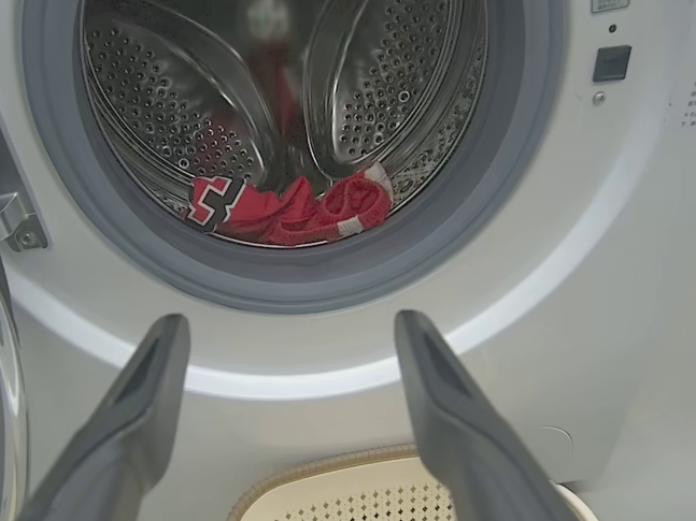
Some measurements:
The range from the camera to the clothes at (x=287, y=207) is 0.42 m.
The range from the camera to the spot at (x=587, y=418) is 0.50 m.
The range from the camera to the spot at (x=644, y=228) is 0.37 m.
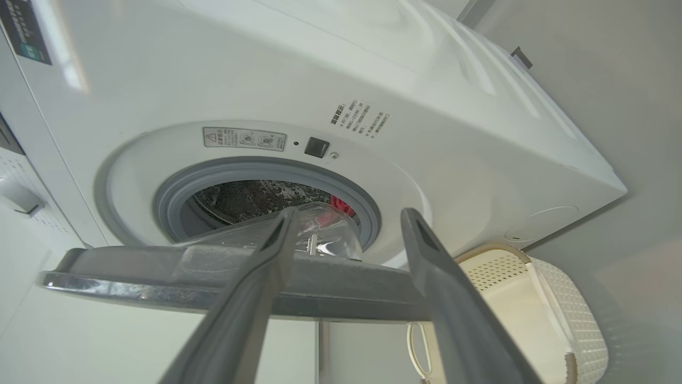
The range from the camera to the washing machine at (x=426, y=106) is 0.21 m.
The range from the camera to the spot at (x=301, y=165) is 0.28 m.
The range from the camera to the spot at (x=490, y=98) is 0.29 m.
